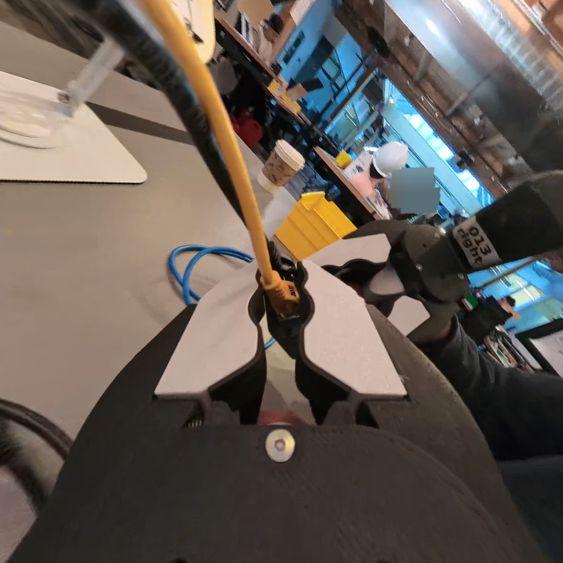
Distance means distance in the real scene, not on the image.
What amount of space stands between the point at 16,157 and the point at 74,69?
286mm

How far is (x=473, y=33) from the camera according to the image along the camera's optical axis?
2879mm

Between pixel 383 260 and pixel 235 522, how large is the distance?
184 millimetres

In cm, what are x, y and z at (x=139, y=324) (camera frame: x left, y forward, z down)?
(12.7, 21.1, 3.8)

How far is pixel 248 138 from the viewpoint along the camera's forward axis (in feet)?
10.448

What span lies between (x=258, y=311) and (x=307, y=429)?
5.9cm

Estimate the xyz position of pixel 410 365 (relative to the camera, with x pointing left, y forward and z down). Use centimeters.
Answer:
(-3.8, 6.9, 2.5)

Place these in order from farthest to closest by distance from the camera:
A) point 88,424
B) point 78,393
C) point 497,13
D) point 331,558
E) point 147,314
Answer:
point 497,13
point 147,314
point 78,393
point 88,424
point 331,558

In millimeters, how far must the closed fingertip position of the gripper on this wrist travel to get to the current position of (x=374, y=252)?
90

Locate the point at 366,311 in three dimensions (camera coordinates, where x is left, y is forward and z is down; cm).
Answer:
(-3.2, 9.0, 1.1)

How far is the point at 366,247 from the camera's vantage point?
19.1 cm

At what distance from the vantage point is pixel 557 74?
2.437 m

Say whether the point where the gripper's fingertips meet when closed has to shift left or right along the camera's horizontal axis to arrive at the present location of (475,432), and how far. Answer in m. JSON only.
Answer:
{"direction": "right", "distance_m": 0.045}

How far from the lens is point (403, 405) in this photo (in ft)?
0.197

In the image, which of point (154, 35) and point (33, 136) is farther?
point (33, 136)

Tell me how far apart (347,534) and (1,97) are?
0.427 metres

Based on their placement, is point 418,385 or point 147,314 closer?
point 418,385

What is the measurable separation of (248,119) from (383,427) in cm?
369.3

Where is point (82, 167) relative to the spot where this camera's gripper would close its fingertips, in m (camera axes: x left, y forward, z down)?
(0.226, 0.126, -0.120)

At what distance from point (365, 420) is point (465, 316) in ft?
9.896

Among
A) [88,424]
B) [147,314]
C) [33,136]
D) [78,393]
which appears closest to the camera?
[88,424]

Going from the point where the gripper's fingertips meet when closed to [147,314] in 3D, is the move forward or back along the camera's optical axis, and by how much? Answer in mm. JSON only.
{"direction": "forward", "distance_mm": 79}

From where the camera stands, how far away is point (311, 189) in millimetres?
4199

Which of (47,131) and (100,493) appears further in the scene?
(47,131)

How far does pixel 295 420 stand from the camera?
258 millimetres

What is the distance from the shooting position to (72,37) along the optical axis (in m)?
1.884

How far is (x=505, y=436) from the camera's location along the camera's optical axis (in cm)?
33.8
